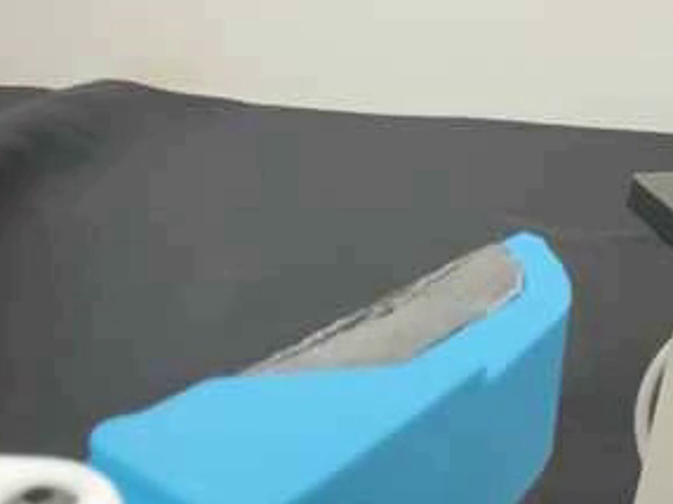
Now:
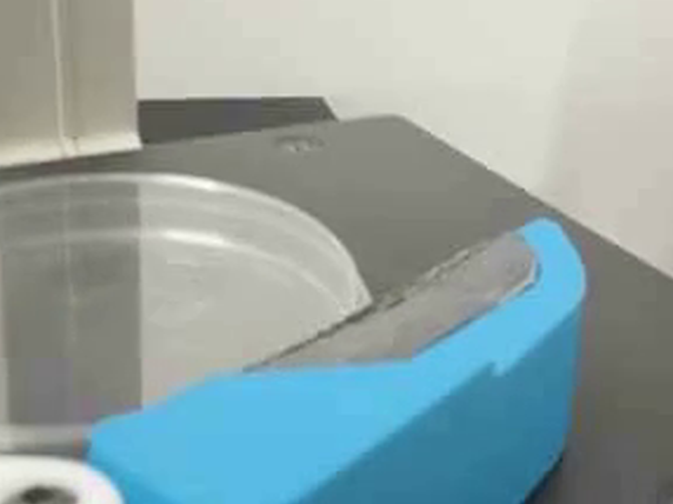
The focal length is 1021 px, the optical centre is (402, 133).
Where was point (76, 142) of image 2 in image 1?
out of view
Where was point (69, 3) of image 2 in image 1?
out of view
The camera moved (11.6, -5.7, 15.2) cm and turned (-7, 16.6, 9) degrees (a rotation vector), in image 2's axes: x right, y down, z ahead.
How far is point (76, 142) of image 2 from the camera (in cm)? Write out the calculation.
In image 1: out of view, so can't triangulate
Depth: about 27.2 cm
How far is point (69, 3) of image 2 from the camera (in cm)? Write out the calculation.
In image 1: out of view, so can't triangulate
Depth: about 26.1 cm
